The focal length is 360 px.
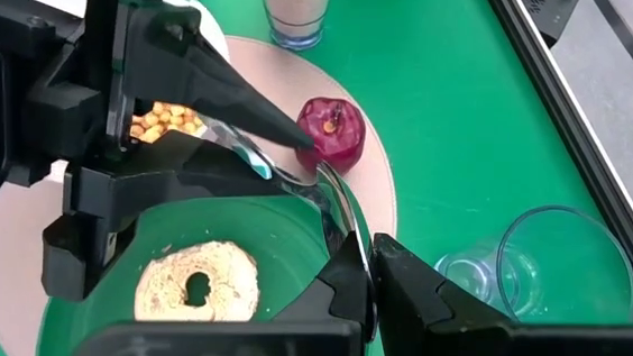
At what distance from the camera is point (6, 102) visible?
0.418 ft

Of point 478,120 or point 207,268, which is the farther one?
point 478,120

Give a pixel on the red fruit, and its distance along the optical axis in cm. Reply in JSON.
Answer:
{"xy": [332, 133], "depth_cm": 29.7}

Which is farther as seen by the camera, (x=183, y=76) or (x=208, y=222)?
(x=208, y=222)

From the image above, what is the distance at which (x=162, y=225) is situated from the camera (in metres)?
0.330

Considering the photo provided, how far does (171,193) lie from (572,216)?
0.395 m

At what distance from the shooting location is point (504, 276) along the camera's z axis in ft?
1.130

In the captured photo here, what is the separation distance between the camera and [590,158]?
0.374 meters

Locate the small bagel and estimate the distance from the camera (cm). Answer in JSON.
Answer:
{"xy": [198, 280], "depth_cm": 30.9}

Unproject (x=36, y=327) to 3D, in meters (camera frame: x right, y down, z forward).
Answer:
(-0.236, 0.126, 0.314)

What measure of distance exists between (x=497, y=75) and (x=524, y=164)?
4.39 inches

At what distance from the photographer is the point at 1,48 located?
0.126 meters

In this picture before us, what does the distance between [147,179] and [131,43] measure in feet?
0.170

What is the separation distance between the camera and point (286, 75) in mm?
402

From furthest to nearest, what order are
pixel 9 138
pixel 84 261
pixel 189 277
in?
1. pixel 189 277
2. pixel 84 261
3. pixel 9 138

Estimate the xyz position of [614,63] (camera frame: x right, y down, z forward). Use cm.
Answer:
(128.7, -49.5, 149.6)

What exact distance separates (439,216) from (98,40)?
0.316 meters

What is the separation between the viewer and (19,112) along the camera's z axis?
13.3 centimetres

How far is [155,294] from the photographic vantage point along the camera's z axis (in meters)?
0.301
